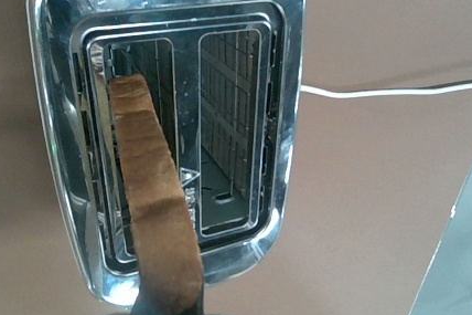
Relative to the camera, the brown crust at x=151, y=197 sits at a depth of 15 centimeters.
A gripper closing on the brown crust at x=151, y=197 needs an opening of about 2 centimeters.
